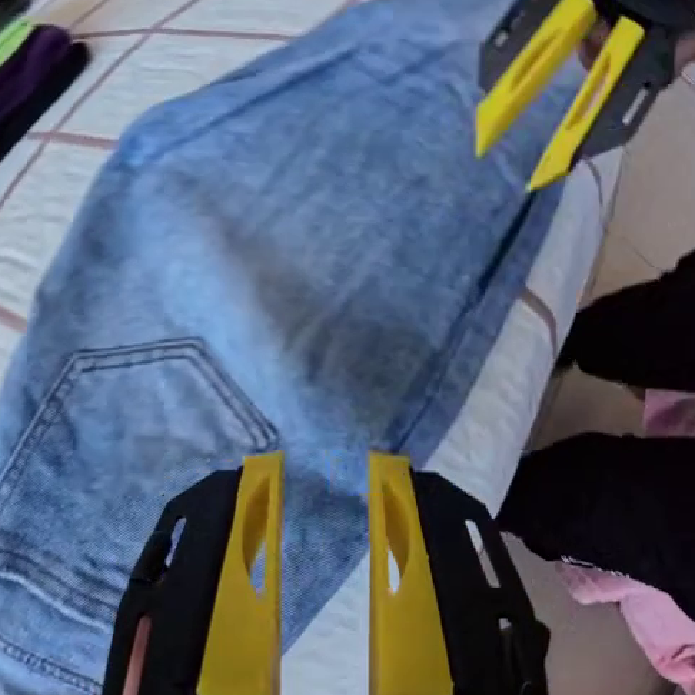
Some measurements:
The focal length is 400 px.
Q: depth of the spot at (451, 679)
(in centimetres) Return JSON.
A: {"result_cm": 5.2}
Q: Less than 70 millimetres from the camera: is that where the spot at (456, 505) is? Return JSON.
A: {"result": false}
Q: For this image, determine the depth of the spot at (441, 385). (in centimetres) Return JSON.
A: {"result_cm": 25.3}
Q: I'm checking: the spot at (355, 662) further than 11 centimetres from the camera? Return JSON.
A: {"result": true}
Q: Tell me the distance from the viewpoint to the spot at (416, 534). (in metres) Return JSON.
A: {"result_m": 0.086}
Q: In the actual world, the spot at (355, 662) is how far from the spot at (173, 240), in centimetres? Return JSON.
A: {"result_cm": 31.0}
